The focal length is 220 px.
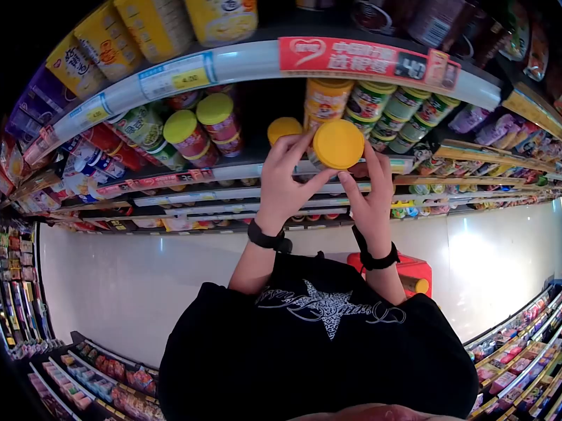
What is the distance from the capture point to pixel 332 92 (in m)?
0.25

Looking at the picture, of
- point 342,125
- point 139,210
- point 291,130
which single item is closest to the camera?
point 342,125

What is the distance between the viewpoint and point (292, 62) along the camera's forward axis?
6.63 inches

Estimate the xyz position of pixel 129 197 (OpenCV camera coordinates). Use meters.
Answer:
(-0.559, -0.047, 0.648)

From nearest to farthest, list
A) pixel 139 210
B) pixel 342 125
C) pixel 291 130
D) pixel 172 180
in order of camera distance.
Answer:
pixel 342 125, pixel 291 130, pixel 172 180, pixel 139 210

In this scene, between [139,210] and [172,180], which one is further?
[139,210]

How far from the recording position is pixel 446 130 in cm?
31.2

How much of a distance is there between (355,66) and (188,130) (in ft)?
0.90

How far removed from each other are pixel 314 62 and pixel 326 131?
0.10 metres

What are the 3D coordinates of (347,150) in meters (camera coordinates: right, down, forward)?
(0.082, -0.076, 0.253)

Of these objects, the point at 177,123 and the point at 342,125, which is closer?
the point at 342,125

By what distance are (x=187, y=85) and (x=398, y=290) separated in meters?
0.43

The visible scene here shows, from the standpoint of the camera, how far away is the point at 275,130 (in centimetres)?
37.9

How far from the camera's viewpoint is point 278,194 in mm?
279

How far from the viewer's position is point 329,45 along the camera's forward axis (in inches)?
5.97

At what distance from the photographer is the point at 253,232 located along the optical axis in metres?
0.32

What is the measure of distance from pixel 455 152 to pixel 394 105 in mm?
218

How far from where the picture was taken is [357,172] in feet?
1.02

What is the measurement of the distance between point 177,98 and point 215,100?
0.225 ft

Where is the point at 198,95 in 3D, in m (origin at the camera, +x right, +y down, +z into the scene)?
(-0.153, -0.202, 0.324)

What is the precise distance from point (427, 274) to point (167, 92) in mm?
1159

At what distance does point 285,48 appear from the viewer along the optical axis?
15.7cm
